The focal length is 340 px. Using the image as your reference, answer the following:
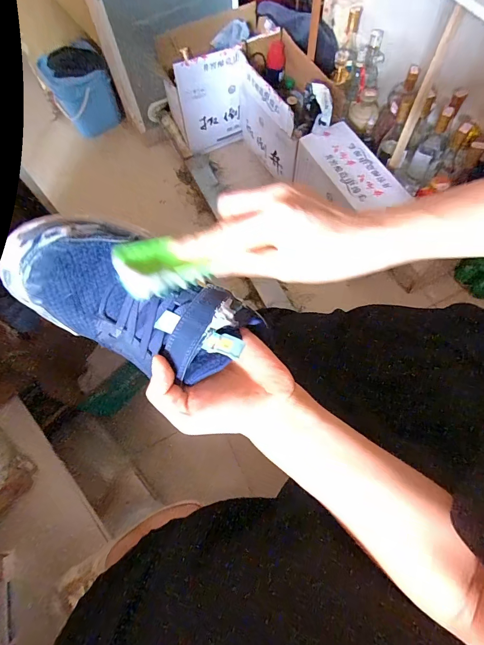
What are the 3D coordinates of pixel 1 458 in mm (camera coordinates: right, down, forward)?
(-427, 242, 613)

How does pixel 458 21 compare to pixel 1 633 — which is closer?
pixel 1 633

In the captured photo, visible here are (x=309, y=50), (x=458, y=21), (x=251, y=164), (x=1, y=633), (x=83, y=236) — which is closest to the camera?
(x=83, y=236)

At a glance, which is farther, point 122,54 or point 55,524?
point 122,54

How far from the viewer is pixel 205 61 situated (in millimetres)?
1179

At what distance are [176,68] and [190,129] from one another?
0.835 feet

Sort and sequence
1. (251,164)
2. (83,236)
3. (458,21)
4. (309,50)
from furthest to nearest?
(251,164) > (309,50) > (458,21) > (83,236)

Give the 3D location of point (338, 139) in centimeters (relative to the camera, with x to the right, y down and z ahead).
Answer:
(30.6, -57.9, 109.1)

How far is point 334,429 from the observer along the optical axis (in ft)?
0.862

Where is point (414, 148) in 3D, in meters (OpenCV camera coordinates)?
(0.606, -0.610, 1.209)

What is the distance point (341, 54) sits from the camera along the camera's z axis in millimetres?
1274

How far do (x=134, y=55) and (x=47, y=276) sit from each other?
1.412 metres

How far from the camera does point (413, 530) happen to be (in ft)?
0.821

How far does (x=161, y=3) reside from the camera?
45.08 inches

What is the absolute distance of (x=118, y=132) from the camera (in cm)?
155.4

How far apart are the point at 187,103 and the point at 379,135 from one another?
2.410 feet

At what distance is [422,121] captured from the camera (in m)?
1.136

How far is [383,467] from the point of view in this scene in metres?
0.262

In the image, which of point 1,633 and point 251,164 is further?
point 251,164

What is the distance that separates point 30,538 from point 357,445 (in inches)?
23.58

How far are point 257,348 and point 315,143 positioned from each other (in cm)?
101.4

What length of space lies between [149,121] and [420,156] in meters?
1.077

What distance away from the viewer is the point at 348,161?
3.499 feet
